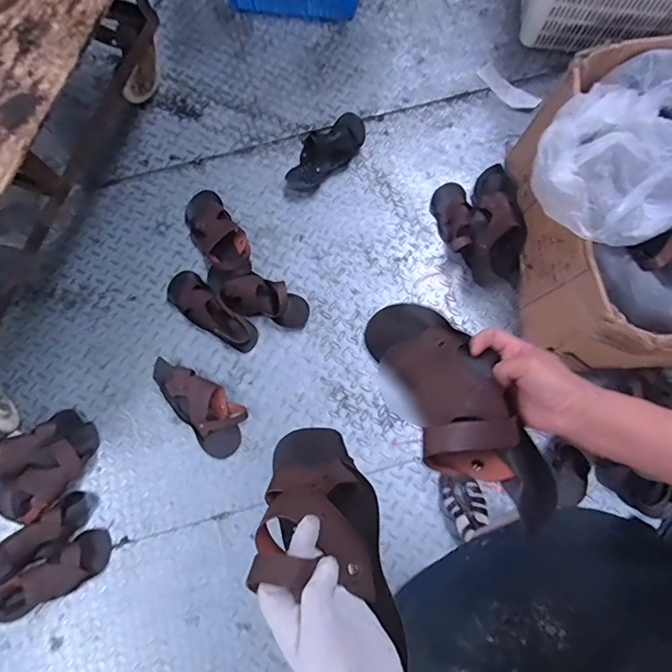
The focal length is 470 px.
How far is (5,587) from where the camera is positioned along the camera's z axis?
103.1 centimetres

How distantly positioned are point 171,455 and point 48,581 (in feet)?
1.19

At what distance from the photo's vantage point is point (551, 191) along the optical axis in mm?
892

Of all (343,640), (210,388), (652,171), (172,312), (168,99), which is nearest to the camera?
(343,640)

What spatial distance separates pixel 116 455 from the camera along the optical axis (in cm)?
113.7

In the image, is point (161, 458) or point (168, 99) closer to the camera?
point (161, 458)

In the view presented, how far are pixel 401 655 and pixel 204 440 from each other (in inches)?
33.55

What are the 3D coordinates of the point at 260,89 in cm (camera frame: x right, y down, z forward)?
(-21.9, -71.5, 137.4)

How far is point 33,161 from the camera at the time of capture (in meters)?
1.01

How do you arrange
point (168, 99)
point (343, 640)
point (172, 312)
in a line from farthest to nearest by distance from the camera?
point (168, 99) > point (172, 312) > point (343, 640)

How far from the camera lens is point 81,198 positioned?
1.27m

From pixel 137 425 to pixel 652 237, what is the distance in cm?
115.8

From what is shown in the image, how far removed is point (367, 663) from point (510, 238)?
96.0 centimetres

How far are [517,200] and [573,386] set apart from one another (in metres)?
0.89

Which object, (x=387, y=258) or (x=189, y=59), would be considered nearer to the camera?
(x=387, y=258)

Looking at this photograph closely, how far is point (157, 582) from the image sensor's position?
1068mm

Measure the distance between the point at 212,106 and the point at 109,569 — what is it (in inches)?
48.59

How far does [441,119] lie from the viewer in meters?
1.34

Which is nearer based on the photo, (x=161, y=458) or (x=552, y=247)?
(x=552, y=247)

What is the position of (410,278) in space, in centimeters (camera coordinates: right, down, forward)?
(19.4, -15.1, 123.8)

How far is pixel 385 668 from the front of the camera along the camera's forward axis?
0.34 meters

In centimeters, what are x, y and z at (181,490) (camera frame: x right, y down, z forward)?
(-36.6, 36.5, 112.1)

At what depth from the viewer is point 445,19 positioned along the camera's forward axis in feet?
4.62
